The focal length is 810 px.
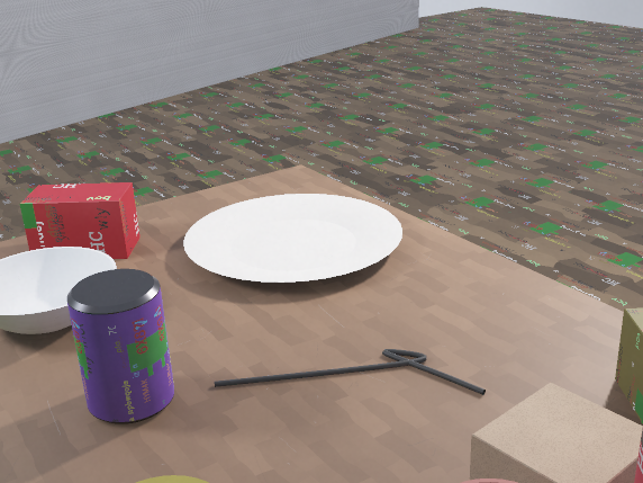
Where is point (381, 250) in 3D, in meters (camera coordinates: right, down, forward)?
(0.067, 0.010, 0.917)

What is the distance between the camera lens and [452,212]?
270.6 cm

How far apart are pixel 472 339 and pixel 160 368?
0.960ft

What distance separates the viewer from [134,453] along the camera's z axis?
0.630 metres

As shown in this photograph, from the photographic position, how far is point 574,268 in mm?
2294

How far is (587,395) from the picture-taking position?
0.677 meters

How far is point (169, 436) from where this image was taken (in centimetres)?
64.8

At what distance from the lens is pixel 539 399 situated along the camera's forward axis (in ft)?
1.992

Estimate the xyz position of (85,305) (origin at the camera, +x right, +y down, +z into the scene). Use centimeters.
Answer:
(-18.2, 4.9, 62.3)

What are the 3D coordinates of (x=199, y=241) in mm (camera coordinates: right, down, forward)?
(-145, 0, 963)

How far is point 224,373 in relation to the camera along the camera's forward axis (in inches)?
28.67

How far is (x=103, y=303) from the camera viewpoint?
62.4 centimetres

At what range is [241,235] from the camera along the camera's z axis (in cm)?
99.9
